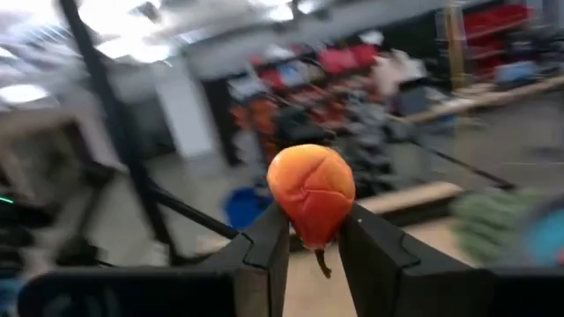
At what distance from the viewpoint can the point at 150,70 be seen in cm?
460.8

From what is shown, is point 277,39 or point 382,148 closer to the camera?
point 382,148

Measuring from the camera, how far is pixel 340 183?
0.091 meters

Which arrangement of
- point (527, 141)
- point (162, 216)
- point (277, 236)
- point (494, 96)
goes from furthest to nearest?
1. point (527, 141)
2. point (494, 96)
3. point (162, 216)
4. point (277, 236)

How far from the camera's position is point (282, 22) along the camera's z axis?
420.4cm

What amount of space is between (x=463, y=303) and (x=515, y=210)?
1.517 feet

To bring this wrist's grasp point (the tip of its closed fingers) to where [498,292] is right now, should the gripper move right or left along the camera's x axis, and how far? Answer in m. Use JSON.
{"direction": "right", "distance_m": 0.016}

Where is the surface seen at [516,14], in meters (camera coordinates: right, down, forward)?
(3.179, -2.003, 3.852)

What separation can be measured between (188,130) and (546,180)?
453.8 centimetres

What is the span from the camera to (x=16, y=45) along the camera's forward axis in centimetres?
365.6

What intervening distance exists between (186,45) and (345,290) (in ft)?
15.188

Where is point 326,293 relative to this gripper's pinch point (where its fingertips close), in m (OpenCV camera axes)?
(0.070, 0.228, 0.420)

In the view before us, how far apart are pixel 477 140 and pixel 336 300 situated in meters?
3.930

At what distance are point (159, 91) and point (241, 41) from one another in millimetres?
1591

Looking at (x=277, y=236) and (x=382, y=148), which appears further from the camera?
(x=382, y=148)

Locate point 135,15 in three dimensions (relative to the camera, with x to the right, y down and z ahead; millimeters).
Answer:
(-2116, -2089, 4041)

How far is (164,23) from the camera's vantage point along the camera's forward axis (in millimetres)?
4140

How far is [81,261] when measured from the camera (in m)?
0.702

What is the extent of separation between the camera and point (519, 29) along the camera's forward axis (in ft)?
12.722

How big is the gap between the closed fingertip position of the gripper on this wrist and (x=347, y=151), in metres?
2.358

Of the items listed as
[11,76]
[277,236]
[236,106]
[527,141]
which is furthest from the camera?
[11,76]

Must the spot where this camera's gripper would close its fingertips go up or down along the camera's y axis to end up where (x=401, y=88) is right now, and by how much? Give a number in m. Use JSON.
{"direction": "up", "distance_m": 0.569}

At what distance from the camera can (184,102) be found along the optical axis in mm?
4698

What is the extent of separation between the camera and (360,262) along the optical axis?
0.079 meters

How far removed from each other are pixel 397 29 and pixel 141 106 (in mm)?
4187

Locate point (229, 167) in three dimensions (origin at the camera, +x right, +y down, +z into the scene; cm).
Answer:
(-91.1, 10.7, 484.8)

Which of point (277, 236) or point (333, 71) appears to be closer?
point (277, 236)
